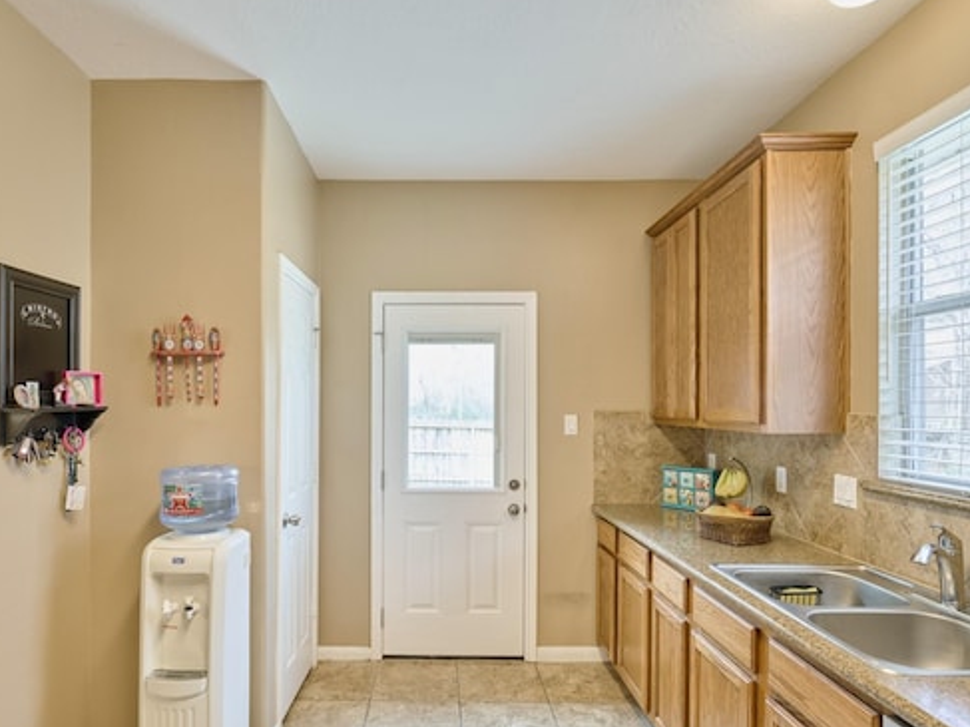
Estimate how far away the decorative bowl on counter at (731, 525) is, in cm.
229.7
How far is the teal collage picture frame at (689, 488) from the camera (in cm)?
297.1
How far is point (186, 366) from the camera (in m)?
2.23
